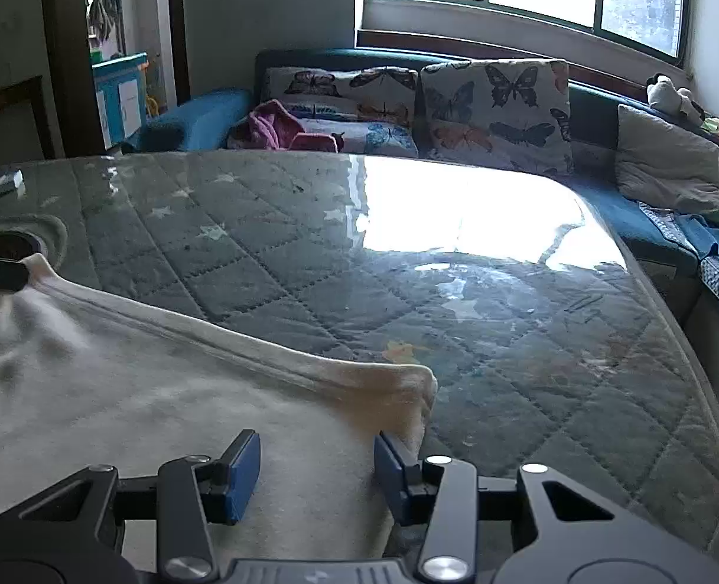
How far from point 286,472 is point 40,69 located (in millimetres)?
2653

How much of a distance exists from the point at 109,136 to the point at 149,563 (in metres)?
3.24

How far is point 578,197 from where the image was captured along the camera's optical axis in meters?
0.45

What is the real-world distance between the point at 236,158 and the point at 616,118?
5.847 feet

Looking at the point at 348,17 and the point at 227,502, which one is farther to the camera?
the point at 348,17

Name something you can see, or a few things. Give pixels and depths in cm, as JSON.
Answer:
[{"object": "cream-white garment", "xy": [110, 386], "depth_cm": 18.7}]

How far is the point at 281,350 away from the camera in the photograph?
212 millimetres

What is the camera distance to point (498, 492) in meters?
0.09

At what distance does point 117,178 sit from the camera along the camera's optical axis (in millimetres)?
445

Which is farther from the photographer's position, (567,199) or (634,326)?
(567,199)

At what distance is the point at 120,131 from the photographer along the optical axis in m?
2.79

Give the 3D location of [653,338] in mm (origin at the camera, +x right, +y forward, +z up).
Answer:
(204, 252, -26)

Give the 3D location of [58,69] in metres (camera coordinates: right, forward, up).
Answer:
(-1.569, 1.732, 1.270)

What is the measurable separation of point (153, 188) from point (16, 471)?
0.34 m

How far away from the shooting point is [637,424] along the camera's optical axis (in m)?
0.19

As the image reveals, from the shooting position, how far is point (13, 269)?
23.0cm

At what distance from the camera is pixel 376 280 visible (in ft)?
0.93

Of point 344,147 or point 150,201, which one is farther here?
point 344,147
